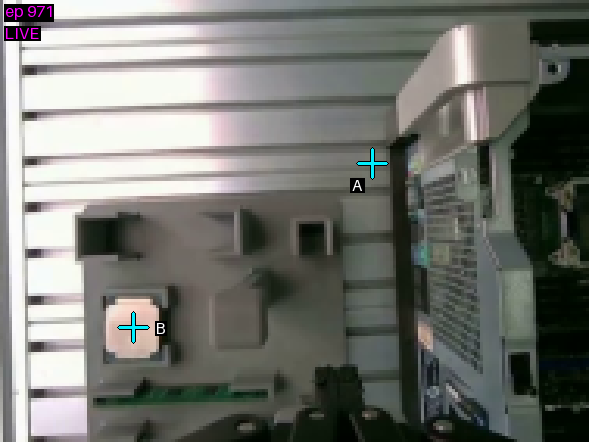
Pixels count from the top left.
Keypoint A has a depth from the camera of 368 mm.
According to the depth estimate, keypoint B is 345 mm from the camera.
